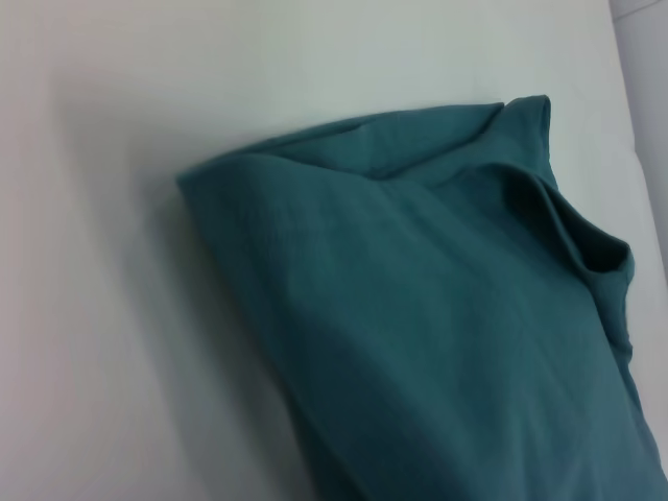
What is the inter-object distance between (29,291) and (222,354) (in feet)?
0.182

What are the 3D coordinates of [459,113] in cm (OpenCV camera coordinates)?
(6.9, -7.4, 33.3)

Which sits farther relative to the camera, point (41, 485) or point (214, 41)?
point (214, 41)

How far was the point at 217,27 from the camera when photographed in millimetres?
205

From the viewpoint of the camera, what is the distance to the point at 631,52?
759 mm

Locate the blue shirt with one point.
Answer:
(439, 334)

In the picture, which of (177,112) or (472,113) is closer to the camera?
(177,112)

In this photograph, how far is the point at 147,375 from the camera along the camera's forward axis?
15.6cm

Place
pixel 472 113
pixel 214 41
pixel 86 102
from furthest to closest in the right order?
pixel 472 113
pixel 214 41
pixel 86 102

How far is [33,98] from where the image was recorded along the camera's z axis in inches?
5.85

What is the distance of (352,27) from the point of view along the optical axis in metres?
0.274

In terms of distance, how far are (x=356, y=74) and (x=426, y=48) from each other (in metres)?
0.078

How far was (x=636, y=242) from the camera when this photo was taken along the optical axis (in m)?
0.610

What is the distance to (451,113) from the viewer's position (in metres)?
0.325

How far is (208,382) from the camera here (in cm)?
17.0

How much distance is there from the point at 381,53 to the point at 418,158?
0.163 feet

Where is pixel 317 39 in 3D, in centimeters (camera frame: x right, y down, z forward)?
(-0.4, -8.5, 25.0)
